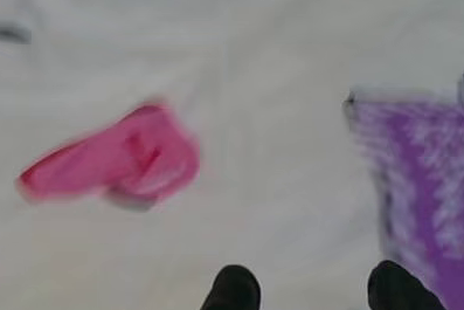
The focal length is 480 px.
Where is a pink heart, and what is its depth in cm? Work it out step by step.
Location: (143, 157)
Edge pixels: (64, 197), (187, 134)
Apparent size = sqrt((187 - 64)**2 + (197 - 134)**2) = 138 px
Actual size ~ 5.5 cm
Depth = focal length * actual size / apparent size = 480 * 5.5 / 138 = 19.1 cm
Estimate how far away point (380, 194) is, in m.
0.178
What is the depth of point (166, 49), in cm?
25.2
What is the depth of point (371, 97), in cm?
21.8
